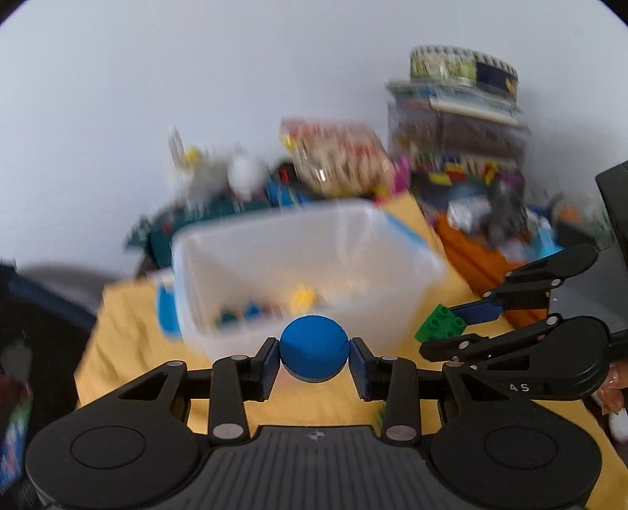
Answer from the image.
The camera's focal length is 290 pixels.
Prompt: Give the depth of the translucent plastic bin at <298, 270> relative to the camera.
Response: 16.4 inches

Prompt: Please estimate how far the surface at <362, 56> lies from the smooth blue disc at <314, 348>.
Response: 29.3 inches

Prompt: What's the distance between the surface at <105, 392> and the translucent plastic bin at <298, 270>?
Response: 12.2 inches

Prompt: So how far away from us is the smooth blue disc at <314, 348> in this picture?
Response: 5.7 inches

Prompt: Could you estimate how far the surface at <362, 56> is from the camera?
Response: 22.6 inches

